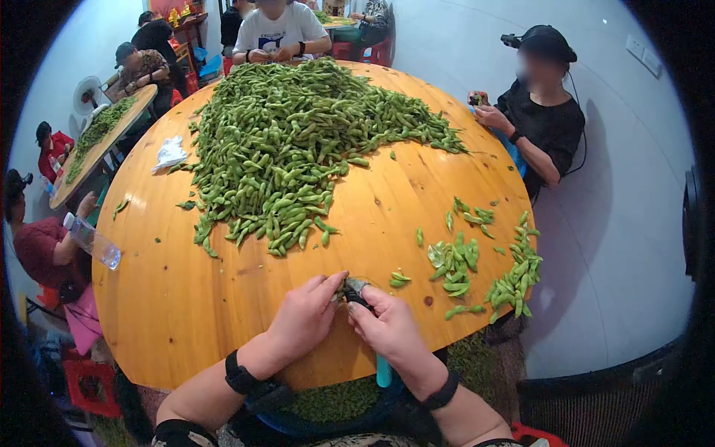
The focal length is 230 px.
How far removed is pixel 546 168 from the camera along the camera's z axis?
0.600m

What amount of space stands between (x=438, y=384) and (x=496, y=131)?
832mm

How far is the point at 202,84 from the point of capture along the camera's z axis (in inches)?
100.29

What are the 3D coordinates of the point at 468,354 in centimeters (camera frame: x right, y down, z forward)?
(60.8, 68.8, 94.7)

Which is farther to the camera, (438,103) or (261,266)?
(438,103)

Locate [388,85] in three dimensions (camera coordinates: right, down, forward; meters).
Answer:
(0.131, -0.515, 0.740)

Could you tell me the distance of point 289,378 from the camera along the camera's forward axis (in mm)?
241

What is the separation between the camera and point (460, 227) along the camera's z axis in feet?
1.384

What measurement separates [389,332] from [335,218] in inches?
9.02

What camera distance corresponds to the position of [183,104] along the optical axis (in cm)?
67.5

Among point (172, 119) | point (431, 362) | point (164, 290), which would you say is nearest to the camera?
point (431, 362)

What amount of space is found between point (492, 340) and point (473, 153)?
3.453 ft

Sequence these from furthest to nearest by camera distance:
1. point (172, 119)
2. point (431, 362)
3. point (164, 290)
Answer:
point (172, 119), point (164, 290), point (431, 362)

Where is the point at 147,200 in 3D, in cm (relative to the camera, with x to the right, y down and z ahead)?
(-52.9, -5.8, 40.9)

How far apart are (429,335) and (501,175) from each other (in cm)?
47.5

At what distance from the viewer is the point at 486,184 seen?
49.6cm

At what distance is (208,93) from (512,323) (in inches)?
76.68

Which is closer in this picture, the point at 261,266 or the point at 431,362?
the point at 431,362

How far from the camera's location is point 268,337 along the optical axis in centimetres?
24.9

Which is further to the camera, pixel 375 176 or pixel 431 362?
pixel 375 176

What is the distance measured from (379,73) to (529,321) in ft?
5.197

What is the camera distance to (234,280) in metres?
0.337

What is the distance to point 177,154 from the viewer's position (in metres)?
0.474
